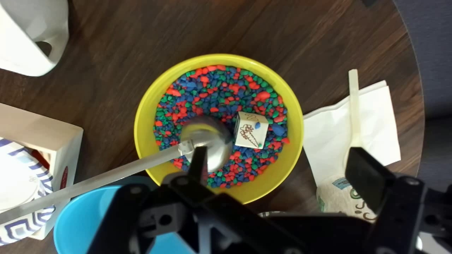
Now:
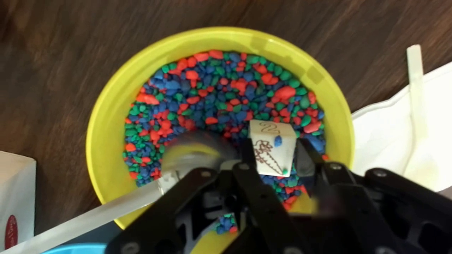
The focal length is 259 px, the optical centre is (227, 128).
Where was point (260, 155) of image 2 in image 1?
[245, 134]
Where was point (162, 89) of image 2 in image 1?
[184, 86]
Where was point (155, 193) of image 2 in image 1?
[176, 153]
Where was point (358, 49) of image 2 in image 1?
[316, 69]
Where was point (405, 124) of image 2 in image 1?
[346, 122]
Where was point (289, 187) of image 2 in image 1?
[262, 158]
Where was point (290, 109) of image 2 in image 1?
[265, 106]
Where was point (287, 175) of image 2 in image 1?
[261, 147]
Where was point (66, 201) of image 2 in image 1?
[100, 161]
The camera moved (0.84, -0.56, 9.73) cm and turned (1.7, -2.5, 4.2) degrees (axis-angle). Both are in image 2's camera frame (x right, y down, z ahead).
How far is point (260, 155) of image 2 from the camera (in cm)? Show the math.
Match in image 1: (245, 134)
Lens distortion: small
With the camera's turn undone = (245, 134) rotated by (-1.7, 2.5, -4.2) degrees = (257, 140)
Parallax in y = 140 - 155 = -15 px
Pixels from centre = 140 - 128 = 12 px
Depth = (focal length * move down - pixels from centre * move ahead) / parallax = (259 * (-0.56) - 12 * 9.73) / (-15) = (-145.04 - 116.76) / (-15) = -261.8 / (-15) = 17.5 cm
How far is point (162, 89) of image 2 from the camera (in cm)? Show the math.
Match in image 1: (184, 86)
Lens distortion: small
With the camera's turn undone = (184, 86) rotated by (-1.7, 2.5, -4.2) degrees = (193, 97)
Parallax in x = 193 - 162 = 31 px
Pixels from centre = 193 - 227 = -34 px
Depth = (focal length * move right - pixels from centre * move ahead) / parallax = (259 * 0.84 - (-34) * 9.73) / 31 = (217.56 - (-330.82)) / 31 = 548.38 / 31 = 17.7 cm
